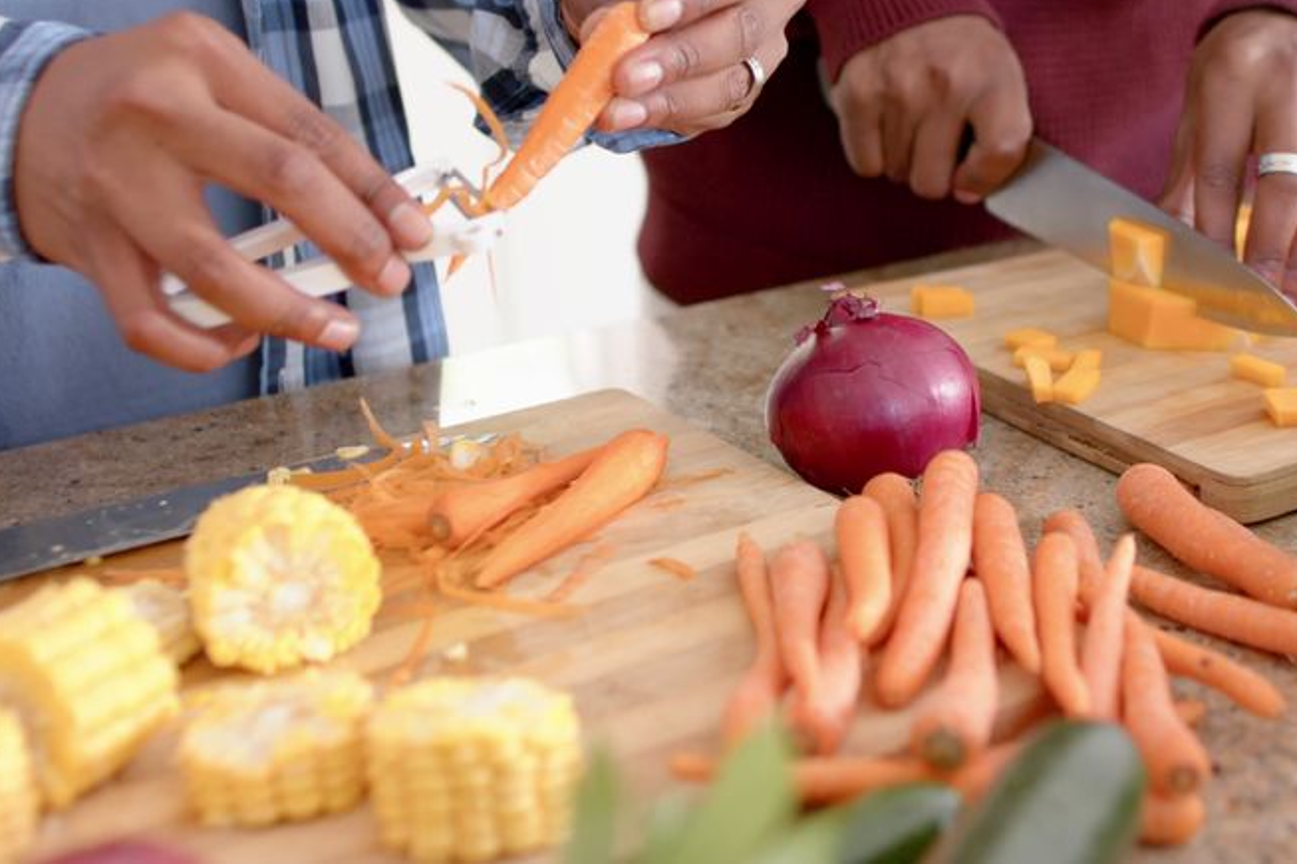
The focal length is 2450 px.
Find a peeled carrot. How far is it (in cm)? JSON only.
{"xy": [932, 576], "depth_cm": 82.1}
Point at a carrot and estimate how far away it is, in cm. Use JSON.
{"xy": [821, 775], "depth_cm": 73.1}
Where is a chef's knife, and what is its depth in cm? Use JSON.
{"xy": [1190, 255], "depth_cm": 108.1}
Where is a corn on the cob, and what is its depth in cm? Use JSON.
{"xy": [62, 680], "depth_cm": 72.8}
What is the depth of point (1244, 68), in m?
1.15
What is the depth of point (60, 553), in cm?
87.0
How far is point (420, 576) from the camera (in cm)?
87.0
